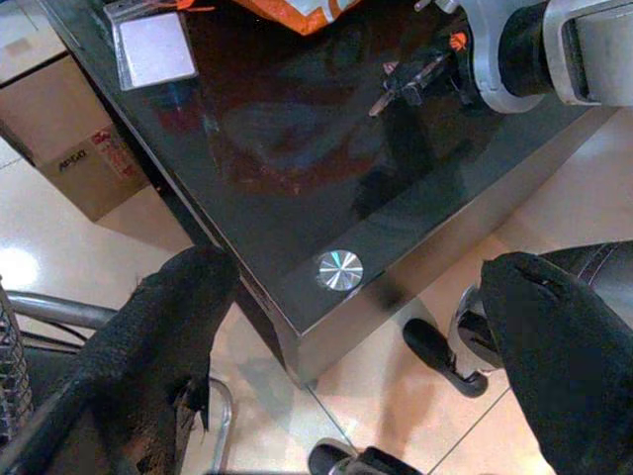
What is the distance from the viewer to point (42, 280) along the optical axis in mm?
775

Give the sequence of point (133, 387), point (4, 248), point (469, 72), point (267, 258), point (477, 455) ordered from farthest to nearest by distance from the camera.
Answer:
point (4, 248), point (477, 455), point (267, 258), point (469, 72), point (133, 387)

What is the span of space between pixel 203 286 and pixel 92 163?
0.816 meters

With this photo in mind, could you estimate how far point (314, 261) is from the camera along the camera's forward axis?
0.911 feet

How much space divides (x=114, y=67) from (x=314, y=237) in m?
0.234

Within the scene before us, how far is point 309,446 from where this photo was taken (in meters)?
0.681

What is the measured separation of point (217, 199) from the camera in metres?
0.299

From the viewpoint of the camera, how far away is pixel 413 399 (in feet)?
2.316

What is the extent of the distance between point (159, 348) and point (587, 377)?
7.0 cm

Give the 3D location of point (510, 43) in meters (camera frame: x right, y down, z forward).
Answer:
(0.102, -0.106, 0.209)

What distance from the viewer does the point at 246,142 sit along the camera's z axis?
317 millimetres

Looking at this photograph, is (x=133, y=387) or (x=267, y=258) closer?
(x=133, y=387)

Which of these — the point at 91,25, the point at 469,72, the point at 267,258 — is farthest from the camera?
the point at 91,25

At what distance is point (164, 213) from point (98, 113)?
224mm

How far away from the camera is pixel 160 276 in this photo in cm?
7.7

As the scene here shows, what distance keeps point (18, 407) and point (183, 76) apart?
263 mm

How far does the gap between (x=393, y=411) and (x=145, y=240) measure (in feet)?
1.905

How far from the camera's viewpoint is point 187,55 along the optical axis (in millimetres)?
339

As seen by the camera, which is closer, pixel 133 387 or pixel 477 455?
pixel 133 387

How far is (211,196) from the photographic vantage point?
300 millimetres

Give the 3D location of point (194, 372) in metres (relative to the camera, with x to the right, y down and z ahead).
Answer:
(-0.024, 0.025, 0.077)

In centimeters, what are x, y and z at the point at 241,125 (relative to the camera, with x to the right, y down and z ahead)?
(-6.2, -9.4, 32.3)

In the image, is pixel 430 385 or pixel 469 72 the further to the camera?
pixel 430 385
